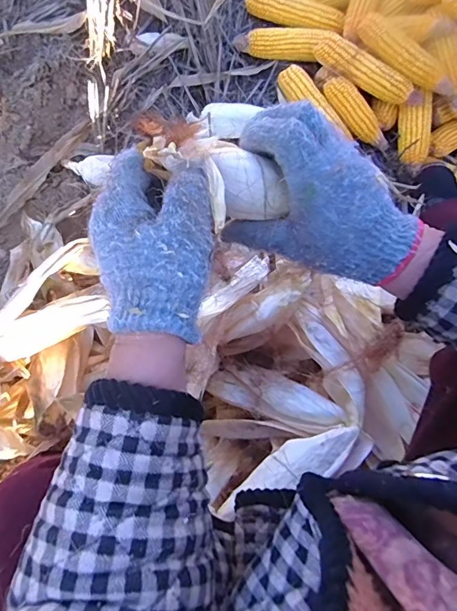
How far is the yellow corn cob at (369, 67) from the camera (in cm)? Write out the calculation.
Opposite edges: (317, 42), (410, 100)
True span: about 21.0 cm
Span in pixels = sqrt((410 - 317)^2 + (100 - 42)^2) = 110 px
Focal length: about 420 px
Distance from the camera = focal length * true span / span in pixels = 420 * 21.0 / 110 = 80.2 cm
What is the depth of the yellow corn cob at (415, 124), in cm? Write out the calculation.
Opposite edges: (419, 90), (416, 166)
True span: about 14.6 cm
Span in pixels = sqrt((419 - 416)^2 + (166 - 90)^2) = 76 px
Distance from the camera = focal length * true span / span in pixels = 420 * 14.6 / 76 = 80.7 cm
